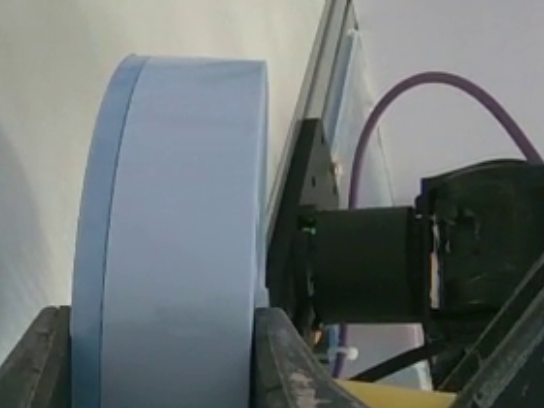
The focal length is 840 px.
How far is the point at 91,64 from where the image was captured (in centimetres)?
26.0

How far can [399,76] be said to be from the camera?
0.746 m

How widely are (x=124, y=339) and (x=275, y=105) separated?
1.152 ft

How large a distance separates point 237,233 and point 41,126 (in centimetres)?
12.3

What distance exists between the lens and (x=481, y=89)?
72.7 cm

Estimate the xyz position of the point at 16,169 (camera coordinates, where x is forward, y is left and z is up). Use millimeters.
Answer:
(216, 68, 9)

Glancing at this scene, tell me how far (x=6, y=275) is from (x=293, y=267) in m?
0.244

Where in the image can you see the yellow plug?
[403, 407]

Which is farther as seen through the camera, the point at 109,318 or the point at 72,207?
the point at 72,207

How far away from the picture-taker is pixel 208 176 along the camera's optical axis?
12.9 cm

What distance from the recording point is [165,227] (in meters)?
0.125

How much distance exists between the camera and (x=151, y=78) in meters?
0.142

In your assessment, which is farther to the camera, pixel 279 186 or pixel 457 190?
pixel 279 186

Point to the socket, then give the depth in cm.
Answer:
(175, 291), 12.2 cm

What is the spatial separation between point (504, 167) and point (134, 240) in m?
0.315

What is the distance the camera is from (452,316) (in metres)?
0.404

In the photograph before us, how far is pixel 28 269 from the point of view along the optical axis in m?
0.219

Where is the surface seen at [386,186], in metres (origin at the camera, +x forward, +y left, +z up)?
(0.798, -0.103, 0.016)

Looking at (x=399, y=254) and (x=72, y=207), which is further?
(x=399, y=254)
